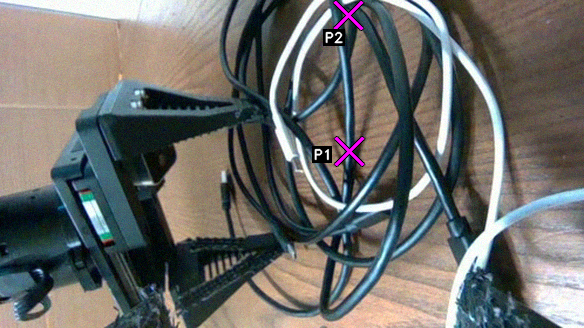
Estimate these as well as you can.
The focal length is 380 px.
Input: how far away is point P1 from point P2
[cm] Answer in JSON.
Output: {"estimate_cm": 6.4}
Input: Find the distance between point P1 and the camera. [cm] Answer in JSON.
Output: {"estimate_cm": 18.5}
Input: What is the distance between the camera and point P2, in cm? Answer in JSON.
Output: {"estimate_cm": 18.0}
